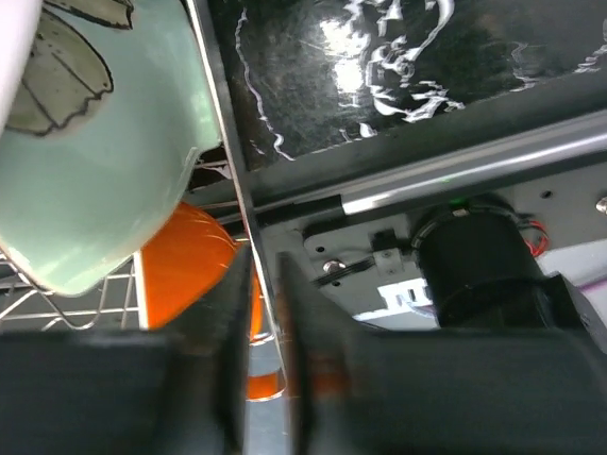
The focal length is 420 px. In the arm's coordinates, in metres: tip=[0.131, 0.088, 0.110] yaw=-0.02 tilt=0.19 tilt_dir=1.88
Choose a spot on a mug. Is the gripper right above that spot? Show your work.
Mug: pixel (112, 122)
Spot straight below the gripper: (279, 118)
Error right in the picture: about -0.039 m
Error up in the picture: about 0.056 m
Picture right, in the arm's axes = (cos(yaw), sin(yaw)) = (cos(-0.02), sin(-0.02)) = (1.000, -0.020)
Picture up, in the arm's axes = (-sin(yaw), cos(yaw)) = (0.020, 1.000)
Move = error right * picture right + error up * picture up = -0.039 * (1.000, -0.020) + 0.056 * (0.020, 1.000) = (-0.038, 0.057) m
Goal = tip + move = (0.131, 0.088) + (-0.038, 0.057) = (0.093, 0.145) m
Distance to move = sqrt((-0.038)^2 + 0.057^2) = 0.069 m
Lined up (within 0.02 m)? 0.069 >= 0.02, so no
